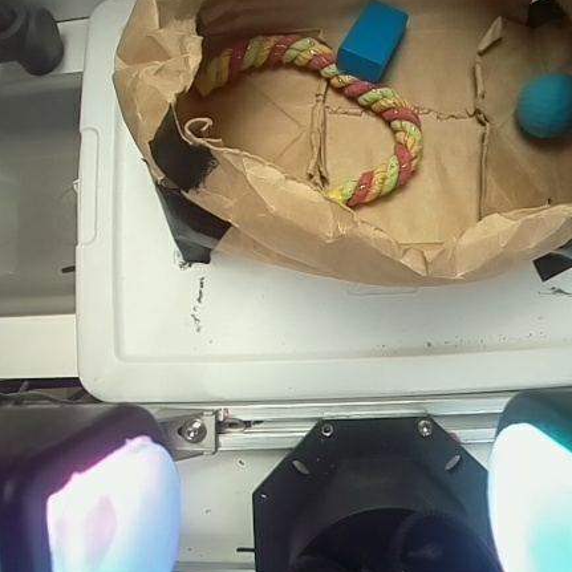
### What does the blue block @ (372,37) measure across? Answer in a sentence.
The physical width of the blue block @ (372,37) comes out to 1.2 inches.

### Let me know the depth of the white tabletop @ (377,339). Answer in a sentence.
From the lens, the white tabletop @ (377,339) is about 11.0 inches away.

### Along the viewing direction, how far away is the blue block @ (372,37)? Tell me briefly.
The blue block @ (372,37) sits 10.7 inches from the camera.

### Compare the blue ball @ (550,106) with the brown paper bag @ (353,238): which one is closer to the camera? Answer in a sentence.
Of the blue ball @ (550,106) and the brown paper bag @ (353,238), the one in front from the camera's view is the brown paper bag.

